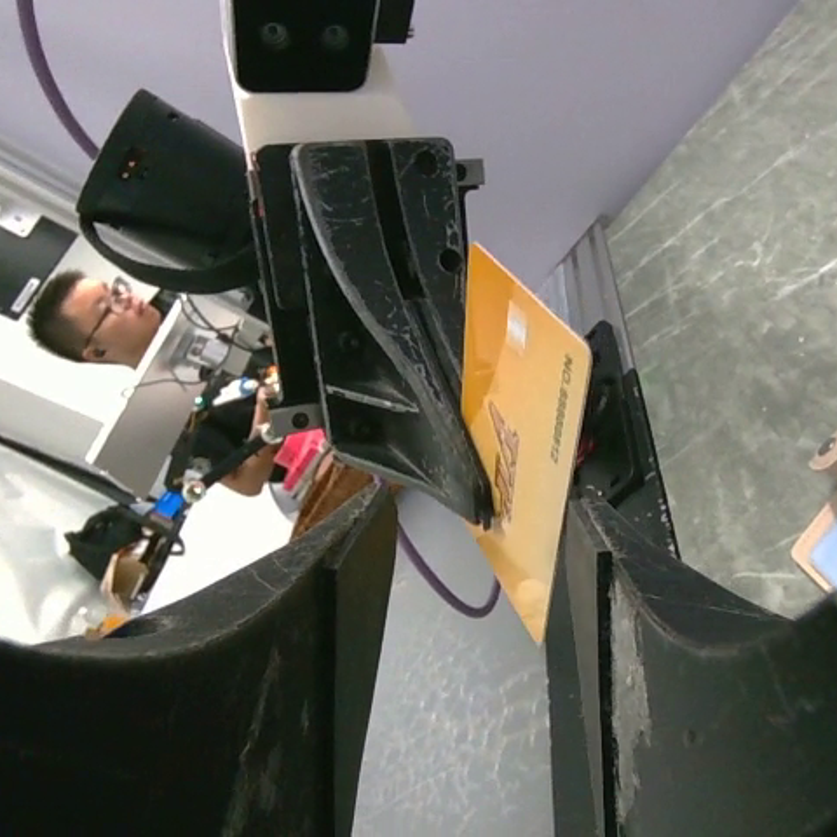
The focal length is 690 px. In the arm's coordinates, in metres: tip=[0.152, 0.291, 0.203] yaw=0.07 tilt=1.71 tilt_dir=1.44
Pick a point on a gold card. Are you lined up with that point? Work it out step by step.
Gold card: at (525, 365)
Going straight down, the gripper lands at: (519, 505)
Gap right in the picture ≈ 0.027 m
Gap up in the picture ≈ 0.007 m
Picture right, in the arm's axes = (cos(yaw), sin(yaw)) = (cos(0.07), sin(0.07)) = (0.998, 0.070)
Picture up, in the arm's axes = (-sin(yaw), cos(yaw)) = (-0.070, 0.998)
Move = gap right × picture right + gap up × picture up = 0.027 × (0.998, 0.070) + 0.007 × (-0.070, 0.998) = (0.026, 0.009) m
Goal = tip + move = (0.152, 0.291) + (0.026, 0.009) = (0.178, 0.300) m
Distance to move = √(0.026² + 0.009²) = 0.028 m
Lined up (within 0.02 m)? 0.028 ≥ 0.02, so no
